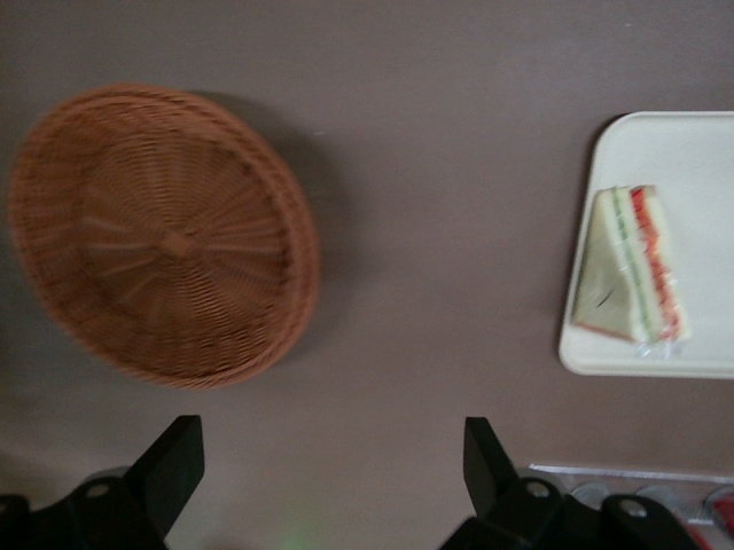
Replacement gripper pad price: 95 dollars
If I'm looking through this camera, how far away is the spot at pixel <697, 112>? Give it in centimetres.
37.9 centimetres.
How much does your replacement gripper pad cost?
The replacement gripper pad costs 95 dollars.
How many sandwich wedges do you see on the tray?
Just one
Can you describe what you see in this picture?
I see a brown wicker basket on the left and a wrapped sandwich on a white tray on the right, with my two black gripper fingers at the bottom edge.
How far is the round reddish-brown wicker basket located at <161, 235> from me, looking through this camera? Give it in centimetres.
44.5 centimetres.
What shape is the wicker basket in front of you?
The wicker basket is round.
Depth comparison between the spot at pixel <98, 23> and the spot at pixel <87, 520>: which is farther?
The spot at pixel <98, 23>.
